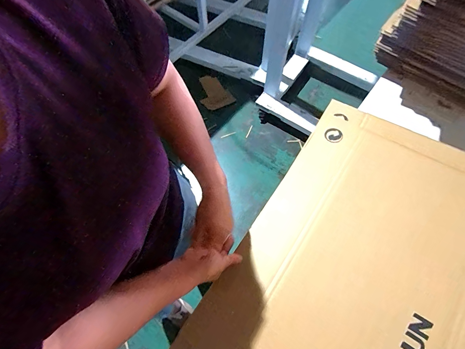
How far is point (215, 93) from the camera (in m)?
1.689
